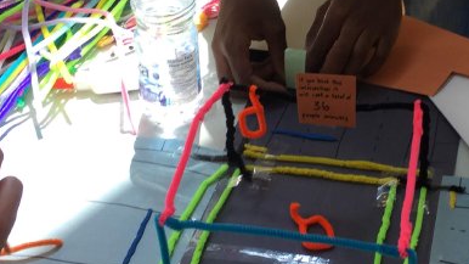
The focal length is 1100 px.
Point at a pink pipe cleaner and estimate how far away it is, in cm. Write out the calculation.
Pixel: (411, 179)
Opposite edges: (402, 256), (418, 101)
Span in pixels = sqrt((418 - 402)**2 + (256 - 101)**2) = 156 px
Real span ~ 12.5 cm
Distance = focal length * real span / span in pixels = 1100 * 12.5 / 156 = 88.1 cm
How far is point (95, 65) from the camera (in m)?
1.073
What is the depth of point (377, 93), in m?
1.044
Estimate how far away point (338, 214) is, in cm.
91.6
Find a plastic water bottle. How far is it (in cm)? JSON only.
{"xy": [164, 32], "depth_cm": 102.7}
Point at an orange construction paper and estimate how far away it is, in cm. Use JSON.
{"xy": [438, 60], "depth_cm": 107.2}
